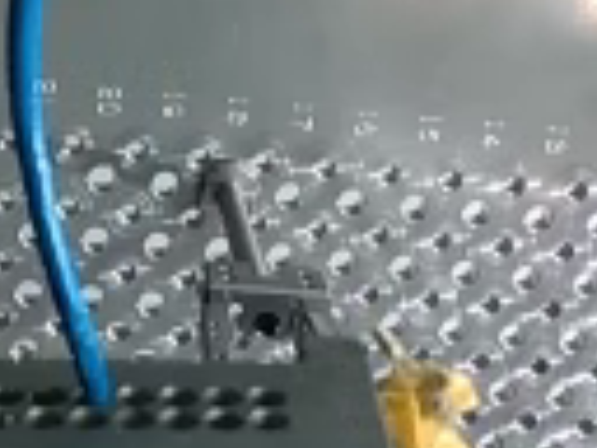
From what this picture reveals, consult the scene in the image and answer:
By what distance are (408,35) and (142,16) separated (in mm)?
84

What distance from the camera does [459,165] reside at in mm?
471

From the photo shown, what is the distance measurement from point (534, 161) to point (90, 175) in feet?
0.474

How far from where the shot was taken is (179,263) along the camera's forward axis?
0.471 m

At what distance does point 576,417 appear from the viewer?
0.500 m

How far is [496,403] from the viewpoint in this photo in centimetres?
49.8

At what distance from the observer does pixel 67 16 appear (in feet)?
1.462

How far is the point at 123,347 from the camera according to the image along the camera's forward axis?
47.8 cm

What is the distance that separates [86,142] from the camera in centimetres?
45.7

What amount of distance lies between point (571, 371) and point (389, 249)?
78mm

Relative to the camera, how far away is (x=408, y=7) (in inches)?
17.96

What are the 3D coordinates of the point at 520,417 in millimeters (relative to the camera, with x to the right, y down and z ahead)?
(77, 68, 499)

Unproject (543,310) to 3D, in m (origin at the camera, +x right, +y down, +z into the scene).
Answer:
(0.083, 0.030, 0.488)

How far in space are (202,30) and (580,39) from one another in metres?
0.119

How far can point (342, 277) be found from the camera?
18.80 inches

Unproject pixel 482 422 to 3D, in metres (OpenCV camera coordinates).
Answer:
(0.065, 0.070, 0.500)

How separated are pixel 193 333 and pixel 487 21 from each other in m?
0.139
